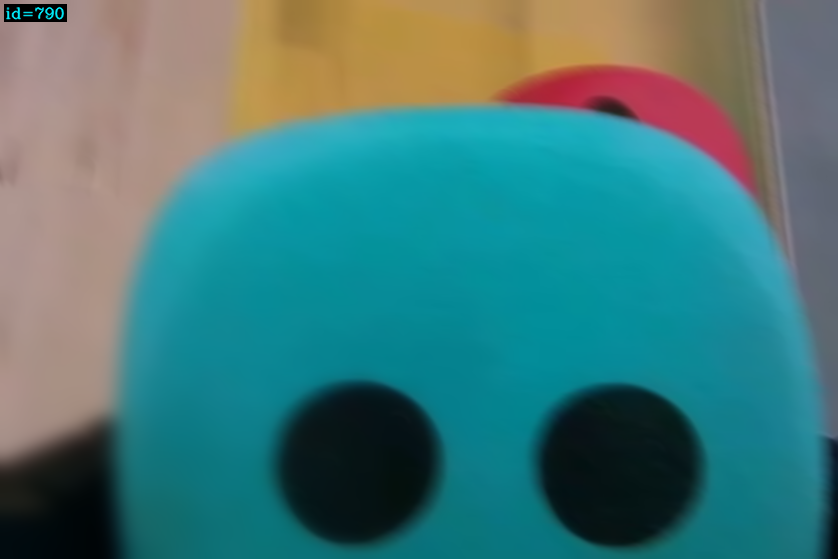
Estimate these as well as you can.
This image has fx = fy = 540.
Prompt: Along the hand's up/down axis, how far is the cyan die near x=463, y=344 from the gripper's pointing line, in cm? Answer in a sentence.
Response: Looking through the wrist camera, the vertical separation between the gripper's forward line and the cyan die near x=463, y=344 is 3.2 centimetres up.

